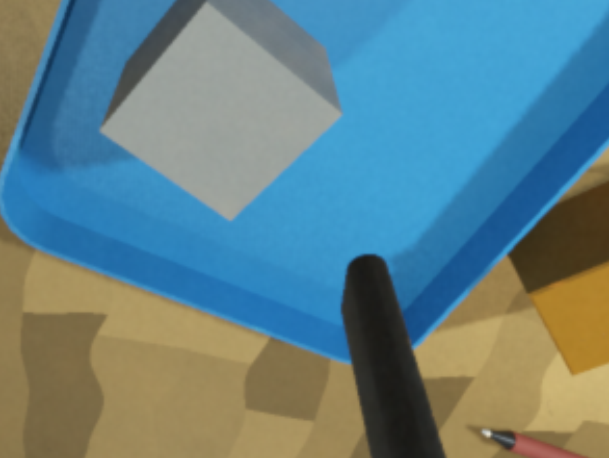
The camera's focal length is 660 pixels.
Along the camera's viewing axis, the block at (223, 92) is 0.168 meters out.
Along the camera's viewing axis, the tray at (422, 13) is 0.208 meters out.
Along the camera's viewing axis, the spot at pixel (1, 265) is 0.260 meters out.
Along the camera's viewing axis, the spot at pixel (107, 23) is 0.200 meters out.
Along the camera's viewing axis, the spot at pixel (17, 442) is 0.331 meters out.
